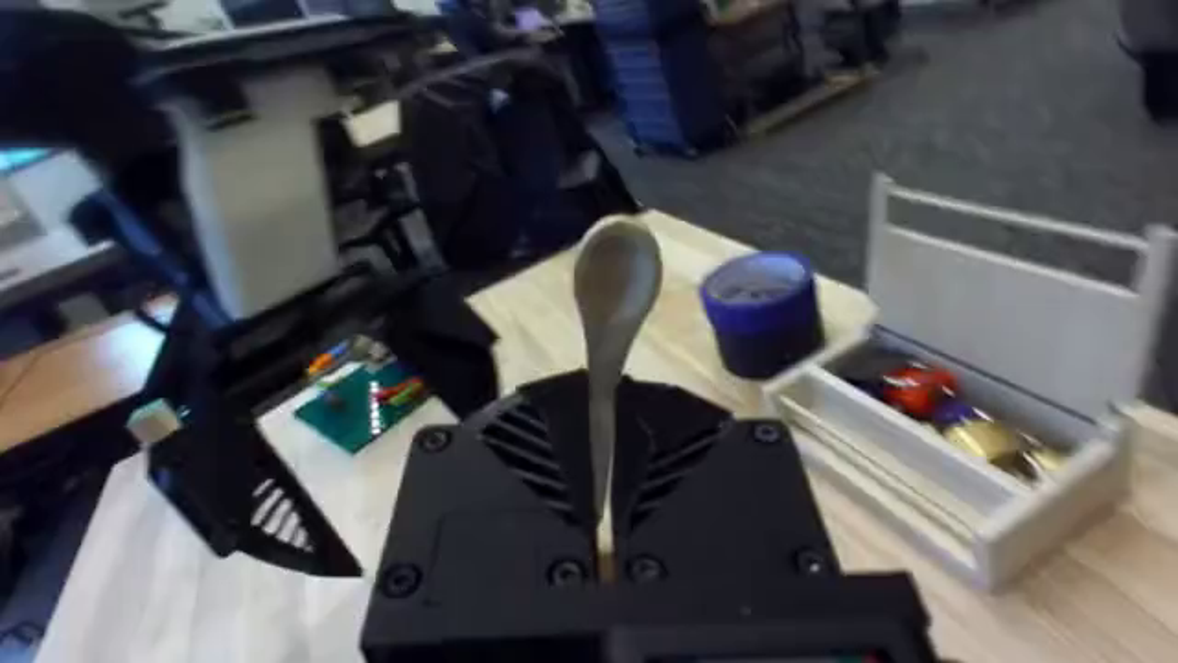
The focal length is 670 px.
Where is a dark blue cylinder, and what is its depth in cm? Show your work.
Position in the image: (759, 308)
Edge pixels: (715, 333), (817, 297)
Size in the image = √((817 − 715)² + (333 − 297)²) = 108 px
Real size ≈ 8.7 cm
Depth = focal length × real size / size in the image = 670 × 8.7 / 108 = 54.0 cm
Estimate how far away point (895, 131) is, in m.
3.166
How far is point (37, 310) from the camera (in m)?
1.812
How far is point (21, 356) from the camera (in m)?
1.532
